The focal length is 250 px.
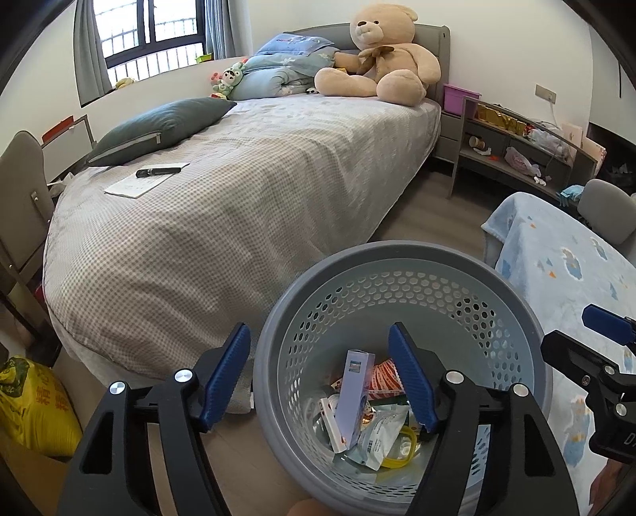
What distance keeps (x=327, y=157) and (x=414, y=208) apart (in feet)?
2.644

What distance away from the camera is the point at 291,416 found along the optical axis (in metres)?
0.178

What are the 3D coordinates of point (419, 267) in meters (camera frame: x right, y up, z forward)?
(0.113, 0.004, 0.261)

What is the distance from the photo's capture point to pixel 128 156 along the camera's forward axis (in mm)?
447

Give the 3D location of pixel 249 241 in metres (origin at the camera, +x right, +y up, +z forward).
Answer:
(-0.110, 0.046, 0.370)

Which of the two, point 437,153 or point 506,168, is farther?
point 437,153

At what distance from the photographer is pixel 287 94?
119.1 cm

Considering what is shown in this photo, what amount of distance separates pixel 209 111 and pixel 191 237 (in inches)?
21.29

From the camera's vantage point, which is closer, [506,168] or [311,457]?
[311,457]

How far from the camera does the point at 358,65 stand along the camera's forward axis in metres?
1.137

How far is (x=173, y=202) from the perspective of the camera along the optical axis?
277 millimetres

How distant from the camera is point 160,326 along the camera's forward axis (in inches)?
10.80

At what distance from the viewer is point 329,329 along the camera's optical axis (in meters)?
0.286

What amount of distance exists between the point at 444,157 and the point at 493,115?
521mm

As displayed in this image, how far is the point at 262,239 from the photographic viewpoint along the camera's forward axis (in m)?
0.381

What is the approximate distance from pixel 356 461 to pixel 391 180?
32.80 inches

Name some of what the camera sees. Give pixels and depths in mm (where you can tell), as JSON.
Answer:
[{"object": "dark pillow", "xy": [159, 128], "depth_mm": 410}, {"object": "black pen", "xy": [157, 172], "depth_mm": 345}, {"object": "teddy bear", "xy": [382, 55]}, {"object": "bed", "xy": [238, 190], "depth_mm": 333}, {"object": "purple-white box", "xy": [355, 393], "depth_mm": 304}, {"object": "white packet", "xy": [377, 436], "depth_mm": 282}]

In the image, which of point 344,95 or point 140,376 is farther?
point 344,95
